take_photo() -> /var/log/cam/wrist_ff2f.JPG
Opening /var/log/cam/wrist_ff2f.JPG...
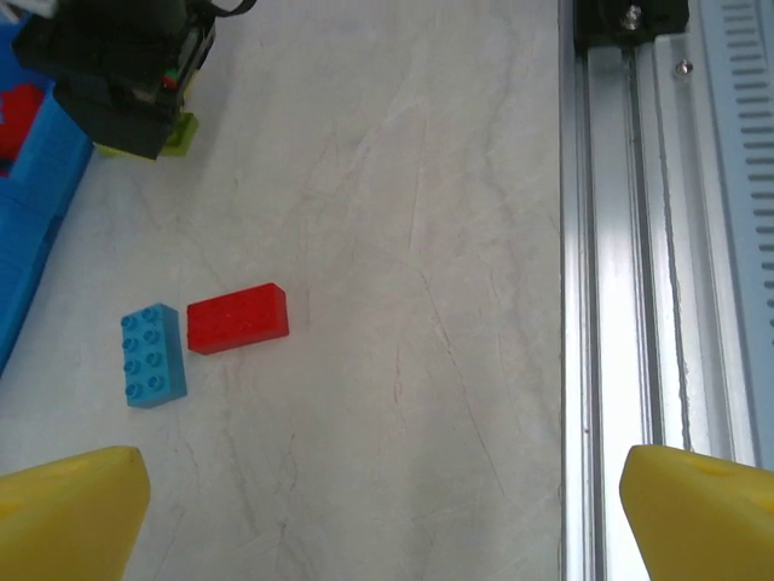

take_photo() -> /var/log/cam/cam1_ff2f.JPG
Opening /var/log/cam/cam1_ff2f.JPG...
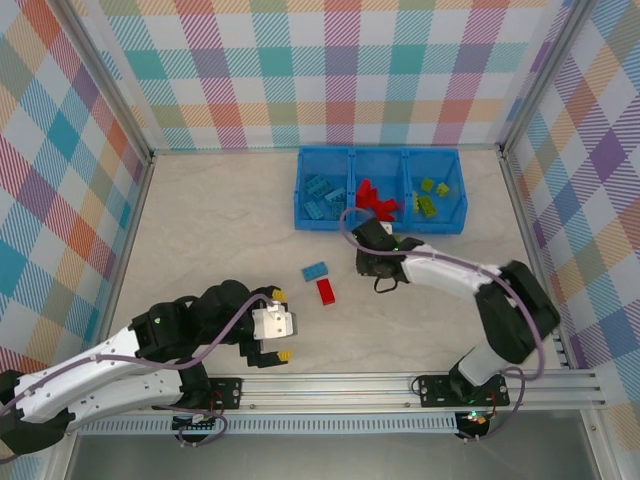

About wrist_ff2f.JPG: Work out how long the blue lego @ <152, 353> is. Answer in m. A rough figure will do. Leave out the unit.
0.07
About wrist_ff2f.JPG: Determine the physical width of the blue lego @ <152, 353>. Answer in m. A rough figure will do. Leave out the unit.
0.04
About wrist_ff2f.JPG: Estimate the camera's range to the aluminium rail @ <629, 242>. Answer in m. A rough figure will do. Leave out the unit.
0.28
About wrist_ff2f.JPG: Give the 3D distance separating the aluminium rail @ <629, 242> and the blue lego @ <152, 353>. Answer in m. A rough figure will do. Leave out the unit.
0.30
